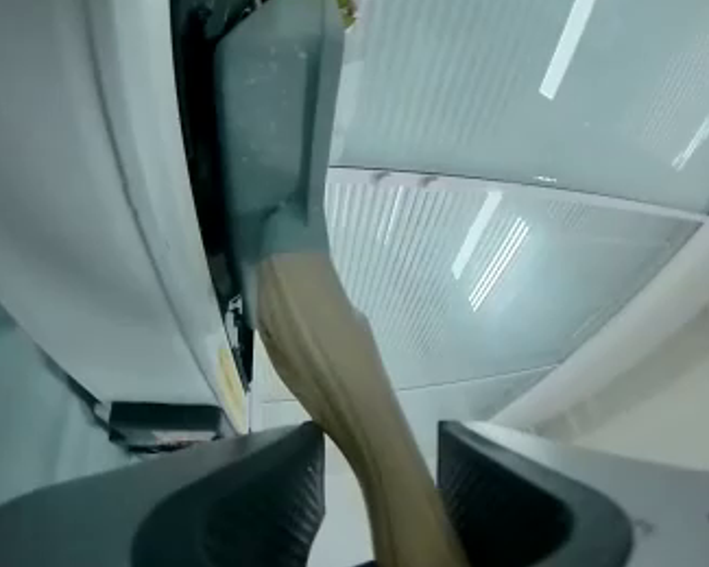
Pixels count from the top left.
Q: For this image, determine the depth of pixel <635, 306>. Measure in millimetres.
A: 1280 millimetres.
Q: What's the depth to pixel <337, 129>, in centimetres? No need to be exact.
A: 52 centimetres.
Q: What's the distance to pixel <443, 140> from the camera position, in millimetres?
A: 559 millimetres.
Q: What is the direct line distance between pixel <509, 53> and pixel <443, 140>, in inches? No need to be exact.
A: 8 inches.
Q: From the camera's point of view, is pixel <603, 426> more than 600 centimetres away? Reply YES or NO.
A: NO.
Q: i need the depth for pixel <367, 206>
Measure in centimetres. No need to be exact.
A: 65 centimetres.
